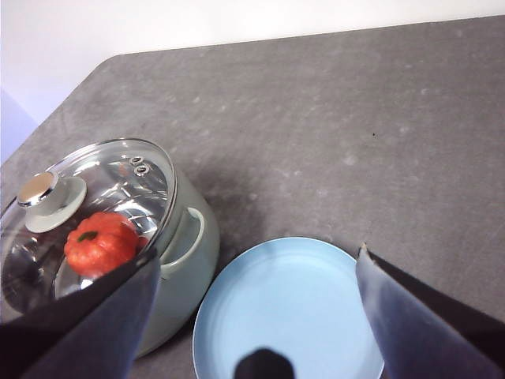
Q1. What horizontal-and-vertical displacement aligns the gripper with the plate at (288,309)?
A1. 3.3 centimetres to the right and 19.2 centimetres down to line up with the plate at (288,309).

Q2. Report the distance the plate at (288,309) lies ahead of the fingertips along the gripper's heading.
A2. Roughly 20.1 centimetres ahead of the tips.

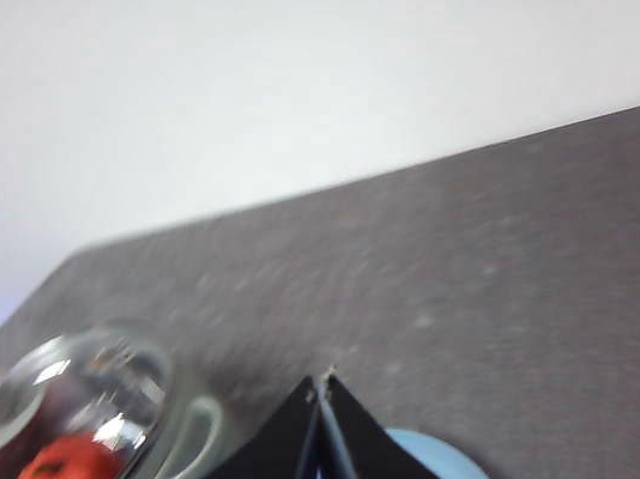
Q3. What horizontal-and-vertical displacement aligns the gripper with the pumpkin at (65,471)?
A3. 18.6 centimetres to the left and 19.8 centimetres down to line up with the pumpkin at (65,471).

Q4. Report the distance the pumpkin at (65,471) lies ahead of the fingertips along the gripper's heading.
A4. Roughly 20.7 centimetres ahead of the tips.

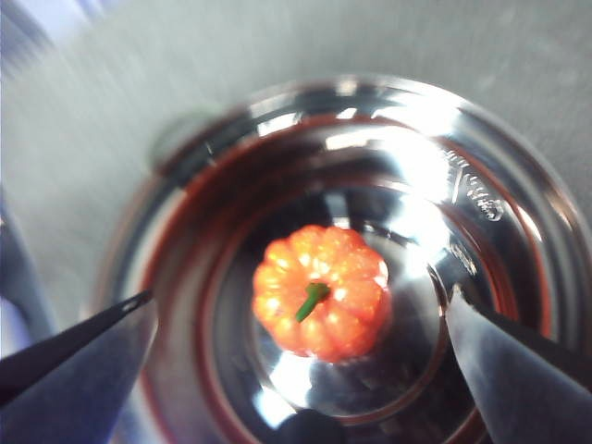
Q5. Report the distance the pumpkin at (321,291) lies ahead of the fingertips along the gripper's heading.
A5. Roughly 7.2 centimetres ahead of the tips.

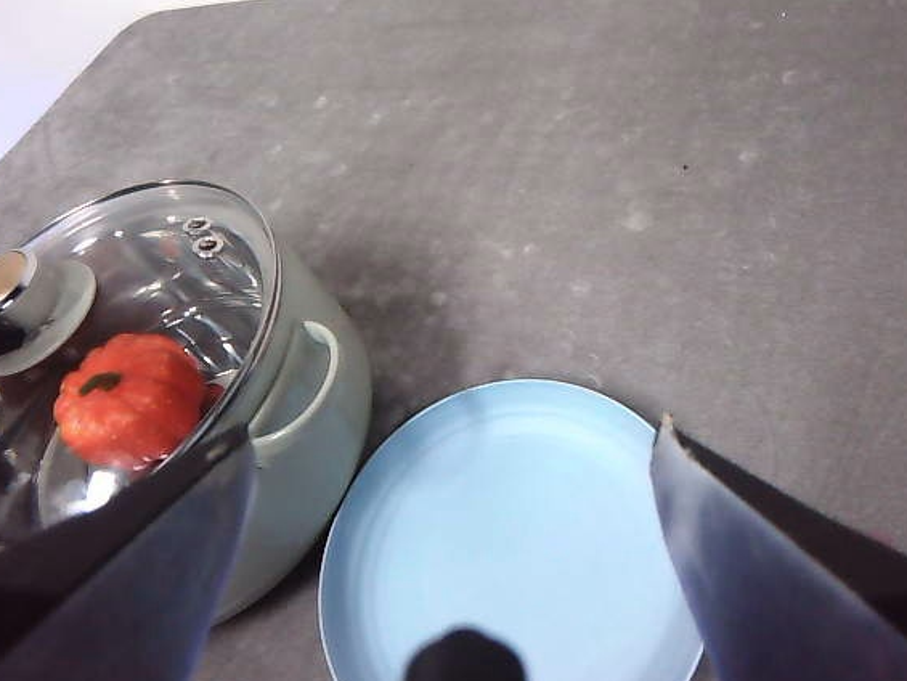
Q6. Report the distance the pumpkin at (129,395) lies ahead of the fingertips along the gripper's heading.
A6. Roughly 23.3 centimetres ahead of the tips.

